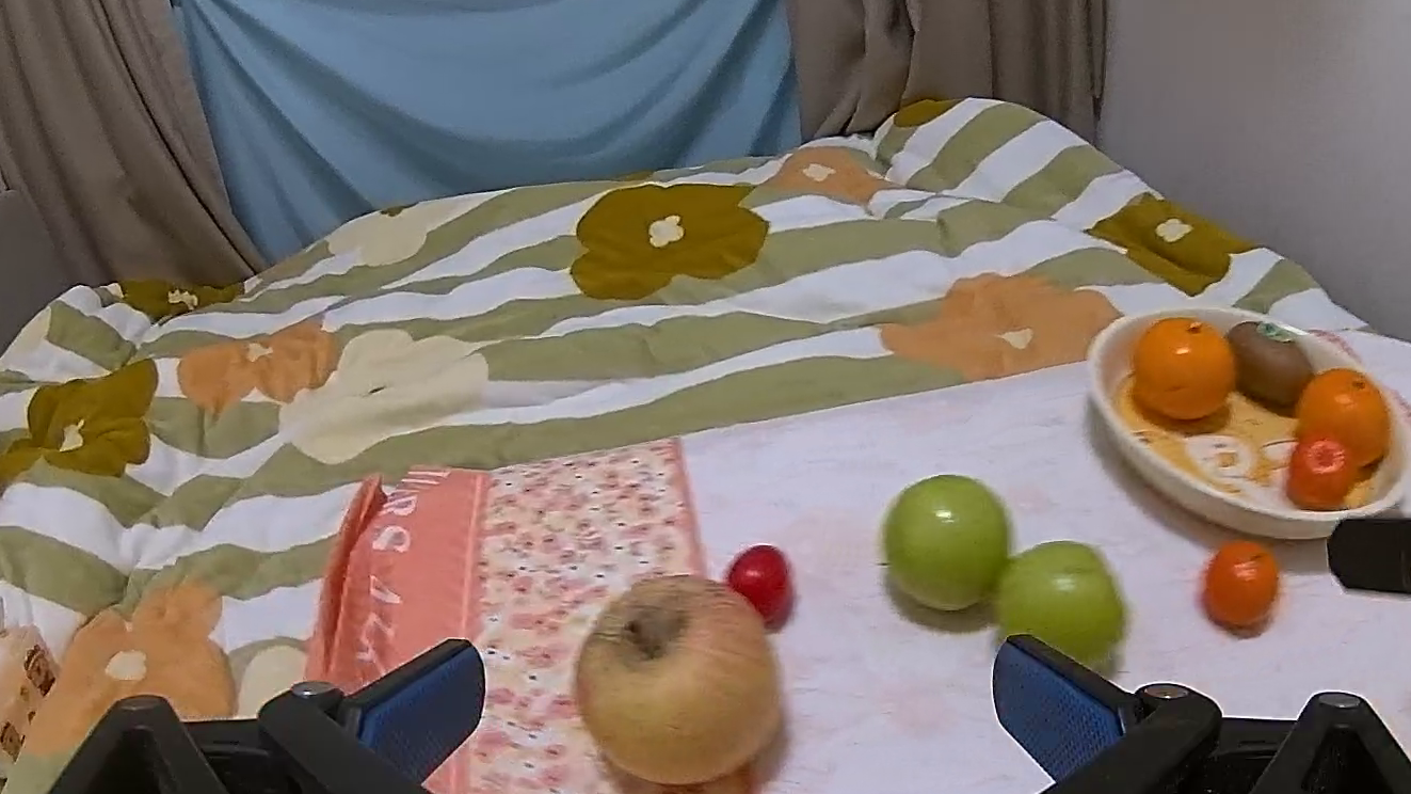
[request] Please work out how wide the green apple at <949, 530> is.
[reply] 2.0 in
[request] Which is the far one, the white plate at <1109, 356> or the green apple at <949, 530>?
[reply] the white plate
